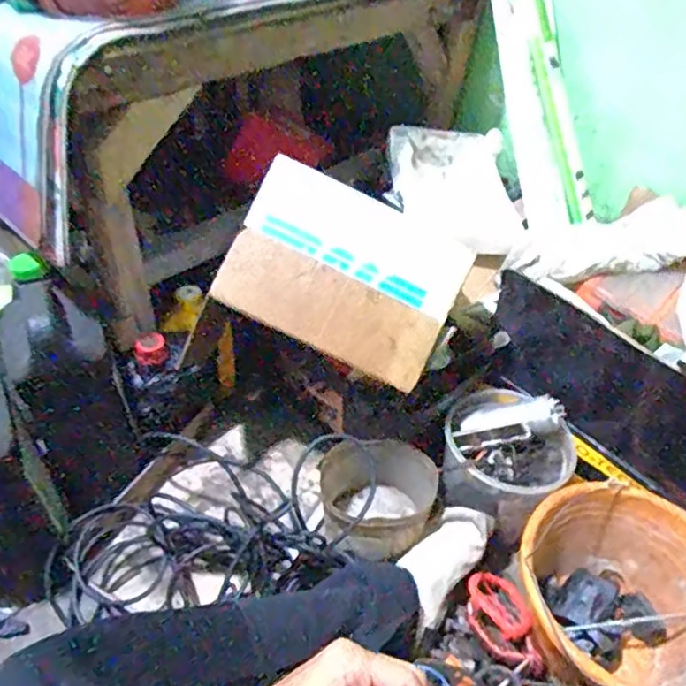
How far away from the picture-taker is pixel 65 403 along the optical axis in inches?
30.56

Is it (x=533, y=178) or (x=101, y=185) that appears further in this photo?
(x=533, y=178)

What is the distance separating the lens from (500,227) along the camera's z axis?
100.3cm

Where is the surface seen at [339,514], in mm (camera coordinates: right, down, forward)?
(-4, 236, 822)

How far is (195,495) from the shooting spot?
2.942ft

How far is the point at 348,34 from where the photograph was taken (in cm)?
81.6

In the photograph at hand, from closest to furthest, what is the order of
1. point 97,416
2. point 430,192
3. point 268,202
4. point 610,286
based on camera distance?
point 268,202 < point 97,416 < point 610,286 < point 430,192

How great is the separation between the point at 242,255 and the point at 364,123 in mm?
410

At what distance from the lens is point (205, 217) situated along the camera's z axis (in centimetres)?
89.6

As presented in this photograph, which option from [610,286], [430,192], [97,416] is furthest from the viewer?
[430,192]

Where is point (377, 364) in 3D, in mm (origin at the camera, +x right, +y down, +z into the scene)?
(43, 25, 707)

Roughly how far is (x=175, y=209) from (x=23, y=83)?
0.861 ft

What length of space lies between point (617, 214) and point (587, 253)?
15.2cm

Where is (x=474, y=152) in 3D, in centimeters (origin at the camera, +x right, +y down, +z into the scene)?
(23.1, -33.4, 102.1)

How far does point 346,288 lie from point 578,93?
595 millimetres

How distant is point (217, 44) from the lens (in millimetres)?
696

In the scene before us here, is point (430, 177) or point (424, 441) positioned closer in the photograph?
point (424, 441)

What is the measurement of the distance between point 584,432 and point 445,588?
0.28 meters

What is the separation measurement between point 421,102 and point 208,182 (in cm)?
40.4

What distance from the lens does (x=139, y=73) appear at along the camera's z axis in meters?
0.64

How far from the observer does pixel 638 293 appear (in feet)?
2.88

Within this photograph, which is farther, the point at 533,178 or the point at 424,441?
the point at 533,178

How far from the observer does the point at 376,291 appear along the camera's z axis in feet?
2.28
